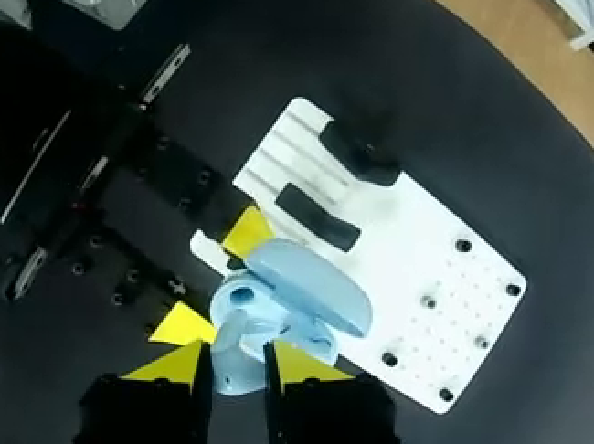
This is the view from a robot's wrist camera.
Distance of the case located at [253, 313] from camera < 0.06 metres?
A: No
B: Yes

A

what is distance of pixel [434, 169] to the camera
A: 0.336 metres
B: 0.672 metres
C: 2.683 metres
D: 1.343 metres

A

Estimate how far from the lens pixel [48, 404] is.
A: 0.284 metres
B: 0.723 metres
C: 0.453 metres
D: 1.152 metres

A

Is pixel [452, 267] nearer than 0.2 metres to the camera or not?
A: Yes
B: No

B

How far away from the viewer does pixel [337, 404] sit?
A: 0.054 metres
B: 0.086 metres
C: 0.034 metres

B

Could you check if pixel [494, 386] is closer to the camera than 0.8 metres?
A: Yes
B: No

A

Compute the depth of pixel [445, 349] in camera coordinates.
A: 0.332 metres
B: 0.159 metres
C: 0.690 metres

A

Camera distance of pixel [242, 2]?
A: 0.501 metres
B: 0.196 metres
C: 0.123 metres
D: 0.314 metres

D

